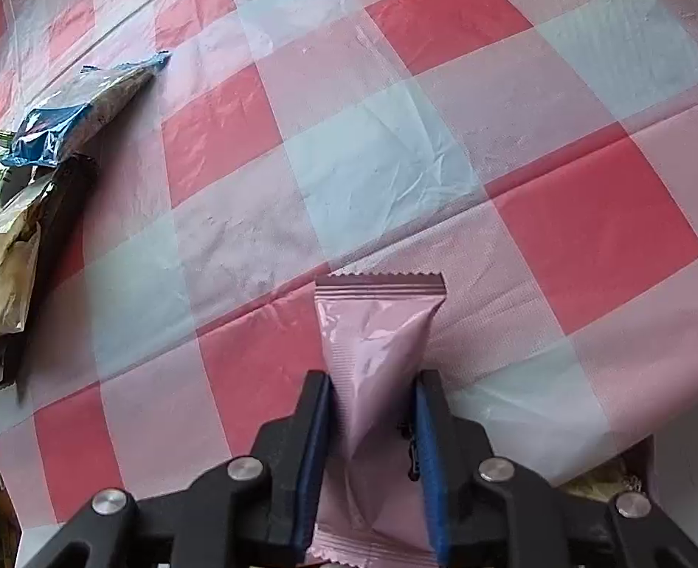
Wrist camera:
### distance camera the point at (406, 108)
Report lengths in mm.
159mm.

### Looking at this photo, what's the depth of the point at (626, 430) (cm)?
11cm.

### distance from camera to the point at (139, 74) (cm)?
21cm.

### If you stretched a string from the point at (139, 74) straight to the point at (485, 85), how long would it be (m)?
0.18m.

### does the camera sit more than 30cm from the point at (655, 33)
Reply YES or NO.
NO.

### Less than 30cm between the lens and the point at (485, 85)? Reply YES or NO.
YES.

